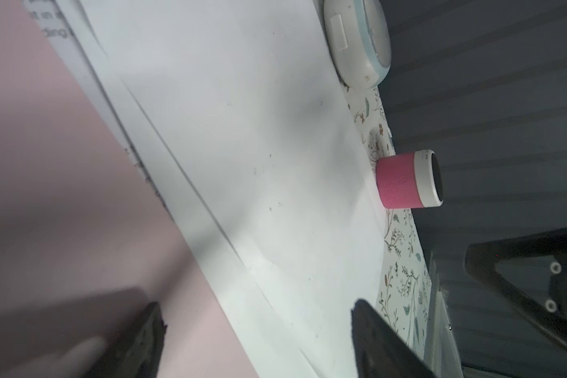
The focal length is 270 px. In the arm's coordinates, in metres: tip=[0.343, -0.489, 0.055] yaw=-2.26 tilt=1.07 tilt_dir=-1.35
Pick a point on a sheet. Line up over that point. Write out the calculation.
Sheet: pixel (281, 244)
Going straight down, the gripper lands at: (196, 307)
Error right in the image ~ 0.061 m
Error up in the image ~ 0.025 m
Image right, in the arm's axes = (cos(yaw), sin(yaw)) = (cos(-2.26), sin(-2.26)) = (-0.636, -0.772)
Image up, in the arm's axes = (-sin(yaw), cos(yaw)) = (0.772, -0.636)
Move = error right * image right + error up * image up = 0.061 * (-0.636, -0.772) + 0.025 * (0.772, -0.636) = (-0.019, -0.063) m
New position = tip + move = (0.343, -0.489) + (-0.019, -0.063) = (0.324, -0.552) m
Distance to move = sqrt((-0.019)**2 + (-0.063)**2) = 0.066 m
Lined up before the move (within 0.02 m)? 0.066 >= 0.02, so no
